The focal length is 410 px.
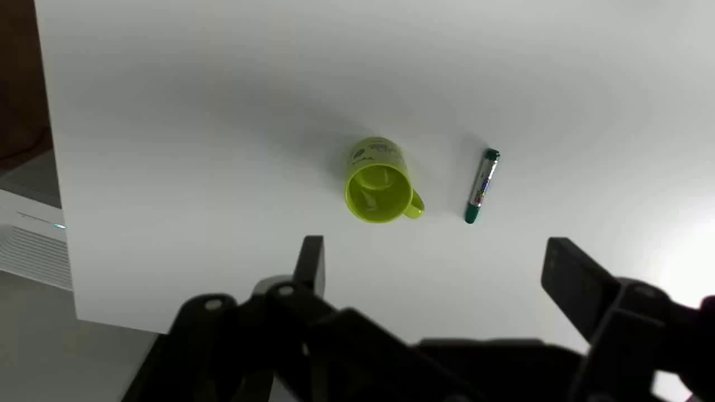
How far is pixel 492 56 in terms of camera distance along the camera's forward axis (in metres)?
0.527

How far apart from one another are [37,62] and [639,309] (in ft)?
6.544

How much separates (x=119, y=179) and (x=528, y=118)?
0.600m

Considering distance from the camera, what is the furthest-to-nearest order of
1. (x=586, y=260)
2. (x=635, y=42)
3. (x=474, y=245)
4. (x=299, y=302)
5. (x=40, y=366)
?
1. (x=40, y=366)
2. (x=474, y=245)
3. (x=635, y=42)
4. (x=586, y=260)
5. (x=299, y=302)

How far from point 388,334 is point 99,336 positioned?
1443 mm

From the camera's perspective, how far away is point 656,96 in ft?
1.807

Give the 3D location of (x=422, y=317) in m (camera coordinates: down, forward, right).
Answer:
(0.210, 0.747, 0.114)

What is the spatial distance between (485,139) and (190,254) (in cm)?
50.2

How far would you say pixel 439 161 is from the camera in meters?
0.597

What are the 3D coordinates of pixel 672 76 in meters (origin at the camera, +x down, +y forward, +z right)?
(-0.167, 0.539, 0.411)

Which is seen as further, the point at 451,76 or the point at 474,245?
the point at 474,245

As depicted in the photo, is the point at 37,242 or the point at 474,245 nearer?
the point at 474,245

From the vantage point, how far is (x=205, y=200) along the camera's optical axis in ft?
2.071

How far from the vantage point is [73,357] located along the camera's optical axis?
3.824 ft

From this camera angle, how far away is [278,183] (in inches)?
24.27

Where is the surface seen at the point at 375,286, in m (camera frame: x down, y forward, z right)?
(0.146, 0.712, 0.028)

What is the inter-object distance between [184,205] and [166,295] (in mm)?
192

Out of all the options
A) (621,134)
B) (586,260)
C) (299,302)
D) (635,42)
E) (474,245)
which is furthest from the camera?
(474,245)

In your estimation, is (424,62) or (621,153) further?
(621,153)

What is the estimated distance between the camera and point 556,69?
0.534m

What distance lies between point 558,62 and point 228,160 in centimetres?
47.0

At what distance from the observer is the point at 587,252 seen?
67.4cm

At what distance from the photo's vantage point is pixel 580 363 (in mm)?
80
